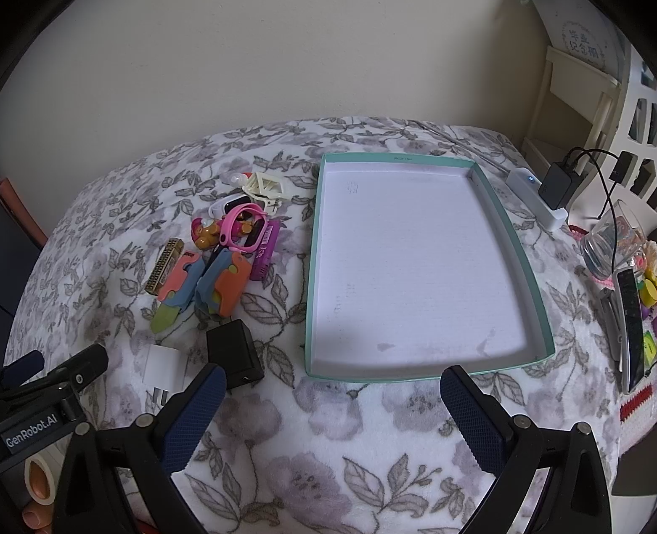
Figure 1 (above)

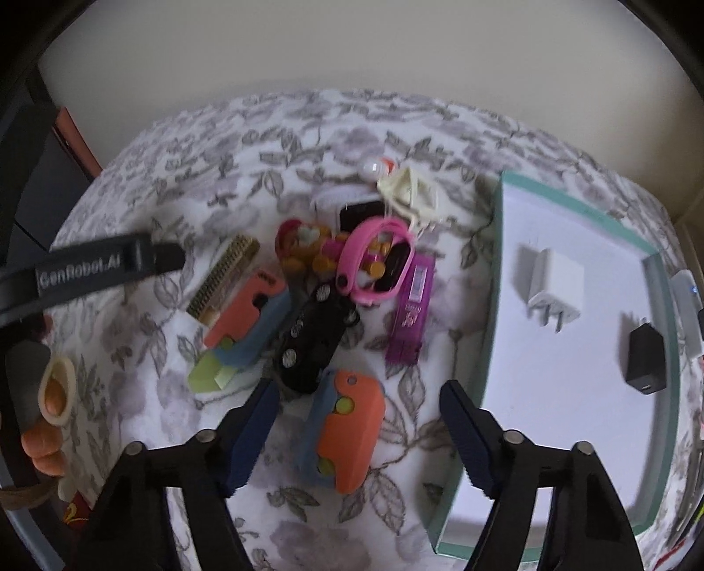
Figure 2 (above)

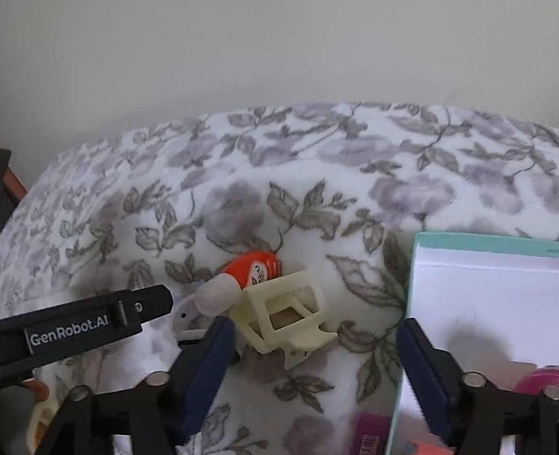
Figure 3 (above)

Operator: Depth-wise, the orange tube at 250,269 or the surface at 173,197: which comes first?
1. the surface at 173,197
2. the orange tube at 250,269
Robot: 2
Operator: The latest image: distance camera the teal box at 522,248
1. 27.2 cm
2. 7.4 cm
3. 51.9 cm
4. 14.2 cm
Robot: 4
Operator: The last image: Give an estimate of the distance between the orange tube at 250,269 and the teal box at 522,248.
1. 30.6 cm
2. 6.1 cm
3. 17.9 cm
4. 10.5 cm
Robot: 3
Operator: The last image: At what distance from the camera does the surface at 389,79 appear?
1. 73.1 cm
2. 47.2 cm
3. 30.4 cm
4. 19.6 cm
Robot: 3
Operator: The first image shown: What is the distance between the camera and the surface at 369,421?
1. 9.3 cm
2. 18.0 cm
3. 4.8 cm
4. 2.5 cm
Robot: 2
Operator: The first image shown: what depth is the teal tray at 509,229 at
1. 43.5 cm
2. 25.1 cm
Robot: 2
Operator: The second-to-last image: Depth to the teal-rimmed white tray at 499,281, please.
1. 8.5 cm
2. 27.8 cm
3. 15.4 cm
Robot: 3
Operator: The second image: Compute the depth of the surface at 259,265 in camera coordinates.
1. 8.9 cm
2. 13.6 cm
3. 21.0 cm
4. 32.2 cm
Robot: 3
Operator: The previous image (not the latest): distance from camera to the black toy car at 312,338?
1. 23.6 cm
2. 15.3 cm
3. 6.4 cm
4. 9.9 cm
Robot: 2
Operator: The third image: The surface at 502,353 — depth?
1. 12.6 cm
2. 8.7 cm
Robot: 1
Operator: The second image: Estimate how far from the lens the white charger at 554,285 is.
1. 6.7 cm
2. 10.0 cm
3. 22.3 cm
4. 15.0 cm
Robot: 4
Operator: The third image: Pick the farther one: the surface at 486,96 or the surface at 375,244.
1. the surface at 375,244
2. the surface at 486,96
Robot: 2
